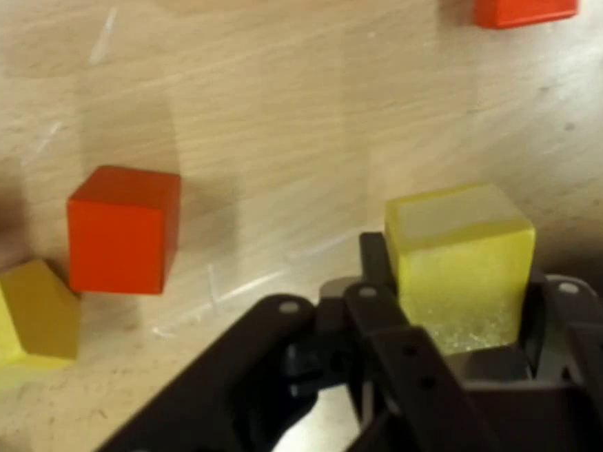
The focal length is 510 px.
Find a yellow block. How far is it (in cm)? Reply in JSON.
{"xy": [464, 269], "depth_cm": 13.1}
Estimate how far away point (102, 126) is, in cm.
17.2
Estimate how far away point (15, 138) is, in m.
0.17
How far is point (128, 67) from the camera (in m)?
0.16
